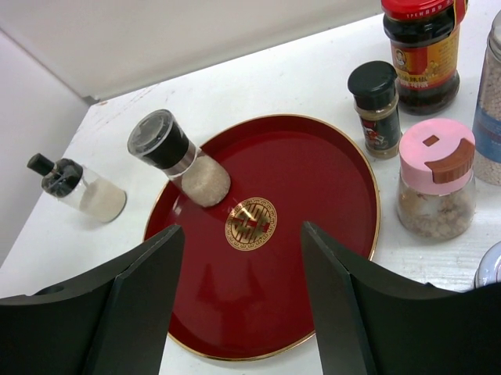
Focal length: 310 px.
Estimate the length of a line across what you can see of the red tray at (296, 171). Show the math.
Real size: about 29.2 cm
Edges: (178, 342), (337, 130)
Apparent size = sqrt((337 - 178)^2 + (342 - 130)^2) = 265 px
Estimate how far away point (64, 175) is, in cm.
43.4
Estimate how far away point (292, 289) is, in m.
0.311
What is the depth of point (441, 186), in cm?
21.5
